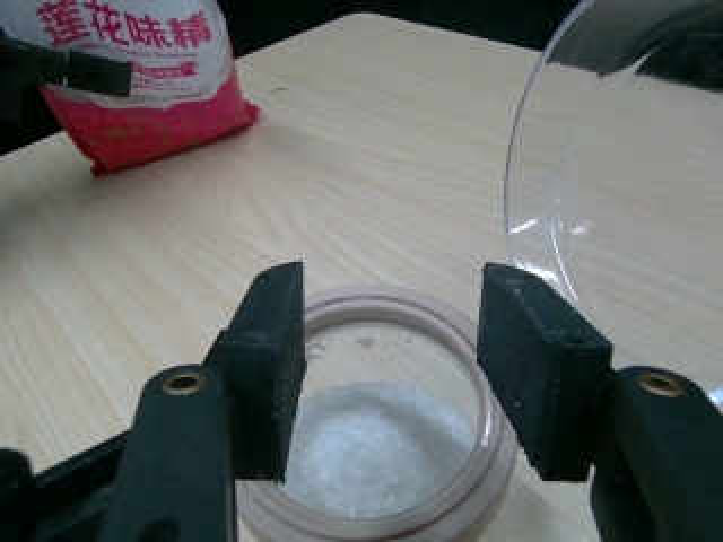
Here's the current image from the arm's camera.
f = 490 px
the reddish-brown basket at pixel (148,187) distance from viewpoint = Not in this picture
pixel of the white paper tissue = No white paper tissue visible
real distance the spot at pixel (263,147) to the spot at pixel (35,285) = 196 millimeters
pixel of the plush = Can't see any plush
the spot at pixel (120,188) range from camera = 382 millimeters
depth reading for the open jar at pixel (387,450) = 125 millimeters
